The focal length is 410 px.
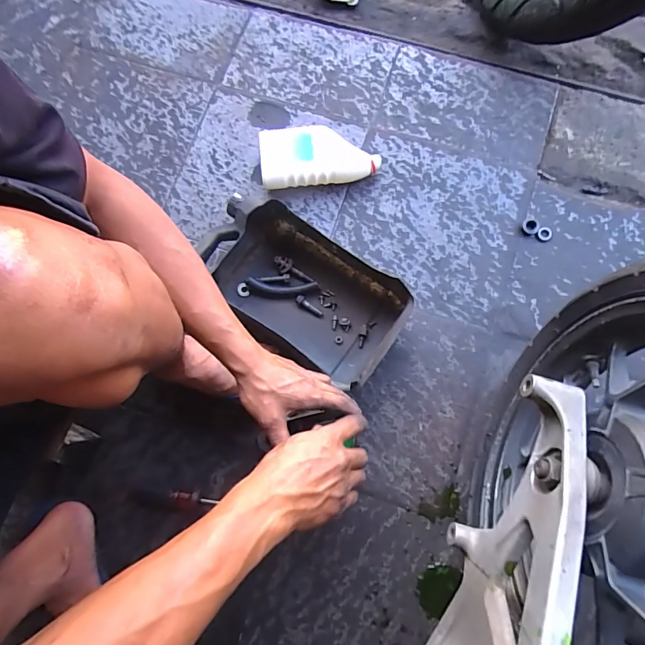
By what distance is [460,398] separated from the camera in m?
0.64

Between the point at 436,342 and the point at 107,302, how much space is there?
522 mm

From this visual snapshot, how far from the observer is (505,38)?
74.4 cm

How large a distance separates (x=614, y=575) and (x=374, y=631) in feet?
1.24

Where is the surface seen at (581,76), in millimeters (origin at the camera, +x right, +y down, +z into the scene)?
(472, -448, 753)

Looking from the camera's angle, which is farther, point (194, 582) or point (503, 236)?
point (503, 236)

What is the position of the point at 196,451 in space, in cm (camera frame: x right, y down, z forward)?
(-19.7, 20.1, 64.6)

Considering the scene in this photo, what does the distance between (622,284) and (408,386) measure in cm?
31.5

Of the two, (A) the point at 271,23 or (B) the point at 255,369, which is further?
(A) the point at 271,23

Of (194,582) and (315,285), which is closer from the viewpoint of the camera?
(194,582)

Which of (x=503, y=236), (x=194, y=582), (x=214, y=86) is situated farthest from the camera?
(x=214, y=86)

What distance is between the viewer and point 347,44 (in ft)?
2.50

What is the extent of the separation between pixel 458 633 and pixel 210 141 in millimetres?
786

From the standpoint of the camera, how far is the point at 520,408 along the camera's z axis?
1.843 feet

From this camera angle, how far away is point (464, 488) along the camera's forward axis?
61.5cm

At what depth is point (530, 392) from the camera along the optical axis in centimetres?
40.8

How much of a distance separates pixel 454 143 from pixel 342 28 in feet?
1.05

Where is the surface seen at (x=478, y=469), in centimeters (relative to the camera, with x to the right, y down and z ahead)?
(21.9, 20.7, 58.2)

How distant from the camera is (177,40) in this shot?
2.539 feet

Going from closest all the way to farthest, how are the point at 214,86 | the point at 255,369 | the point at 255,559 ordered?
the point at 255,559 < the point at 255,369 < the point at 214,86

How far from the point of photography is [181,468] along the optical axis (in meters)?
0.64

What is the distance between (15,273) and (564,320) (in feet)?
1.76

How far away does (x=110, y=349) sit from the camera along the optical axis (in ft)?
0.80
